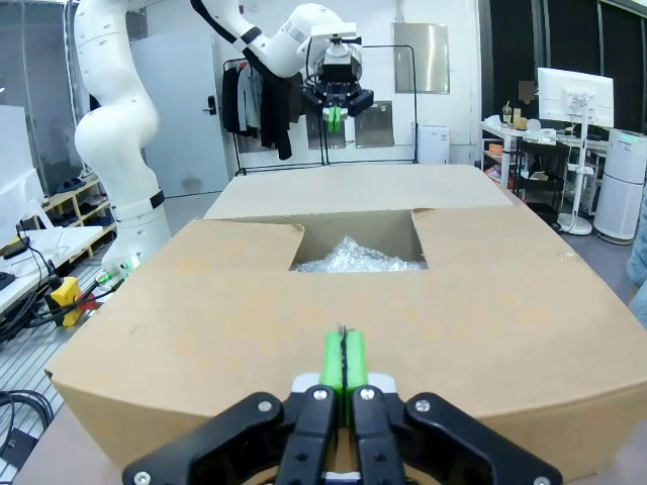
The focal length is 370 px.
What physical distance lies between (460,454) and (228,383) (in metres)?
0.105

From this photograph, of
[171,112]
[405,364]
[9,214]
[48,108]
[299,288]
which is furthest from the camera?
[171,112]

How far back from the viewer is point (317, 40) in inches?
21.96

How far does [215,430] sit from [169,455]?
0.55 inches

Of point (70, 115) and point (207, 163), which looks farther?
point (207, 163)

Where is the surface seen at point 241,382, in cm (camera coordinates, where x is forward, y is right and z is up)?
(15.2, -3.2, -5.6)

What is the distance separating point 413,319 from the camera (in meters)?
0.184

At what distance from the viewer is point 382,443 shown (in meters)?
0.080

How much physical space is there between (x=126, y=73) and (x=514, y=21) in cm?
386.8

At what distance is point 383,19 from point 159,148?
8.157 feet

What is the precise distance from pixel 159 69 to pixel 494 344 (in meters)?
3.544

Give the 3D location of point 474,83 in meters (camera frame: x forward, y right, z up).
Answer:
(3.199, 1.605, 1.707)

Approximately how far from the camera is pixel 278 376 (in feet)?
0.507

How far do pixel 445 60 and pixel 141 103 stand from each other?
11.177 ft

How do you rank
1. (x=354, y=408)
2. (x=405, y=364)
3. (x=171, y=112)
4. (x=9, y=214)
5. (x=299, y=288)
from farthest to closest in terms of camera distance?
1. (x=171, y=112)
2. (x=9, y=214)
3. (x=299, y=288)
4. (x=405, y=364)
5. (x=354, y=408)

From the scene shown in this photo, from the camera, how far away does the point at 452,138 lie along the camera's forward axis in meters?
3.449

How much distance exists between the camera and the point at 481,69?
312.9 cm

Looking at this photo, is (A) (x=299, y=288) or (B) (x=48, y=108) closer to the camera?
(A) (x=299, y=288)

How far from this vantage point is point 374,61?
320.8cm

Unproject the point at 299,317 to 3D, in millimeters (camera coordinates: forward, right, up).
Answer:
(195, -8, -35)

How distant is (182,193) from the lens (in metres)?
3.357

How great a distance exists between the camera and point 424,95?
3.314 m

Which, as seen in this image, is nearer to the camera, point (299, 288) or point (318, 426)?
point (318, 426)
